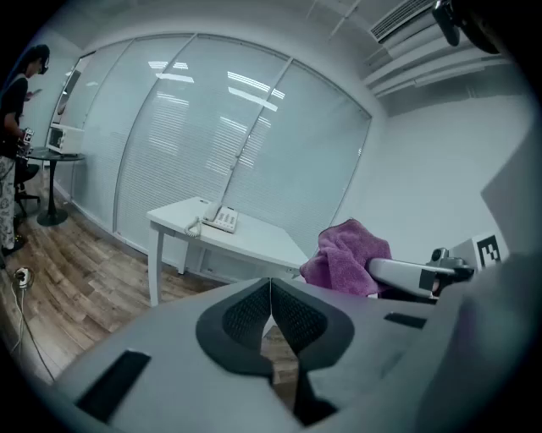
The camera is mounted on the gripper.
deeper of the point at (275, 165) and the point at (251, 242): point at (275, 165)
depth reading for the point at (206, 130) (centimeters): 85
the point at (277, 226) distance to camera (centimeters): 118
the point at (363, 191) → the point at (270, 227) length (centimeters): 92
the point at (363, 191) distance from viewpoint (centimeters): 103
